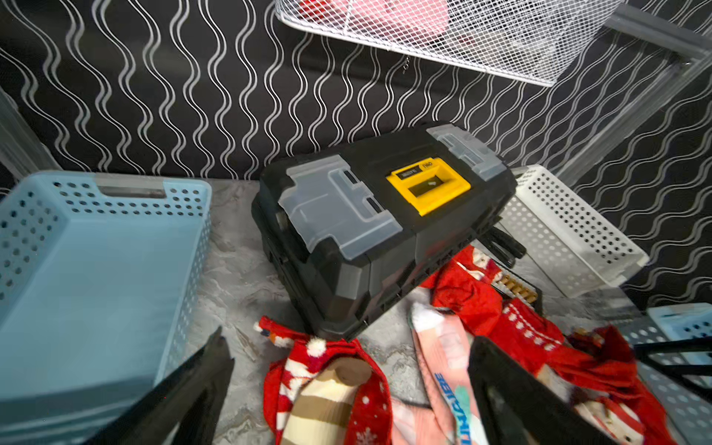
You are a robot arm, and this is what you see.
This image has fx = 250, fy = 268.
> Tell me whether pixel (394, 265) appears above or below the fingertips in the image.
Pixel (394, 265) appears above the fingertips in the image.
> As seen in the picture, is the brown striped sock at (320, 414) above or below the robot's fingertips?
The brown striped sock at (320, 414) appears below the robot's fingertips in the picture.
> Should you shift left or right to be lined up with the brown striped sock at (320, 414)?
Left for the brown striped sock at (320, 414).
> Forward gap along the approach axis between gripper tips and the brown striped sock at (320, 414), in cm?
Something like 9.2 cm.
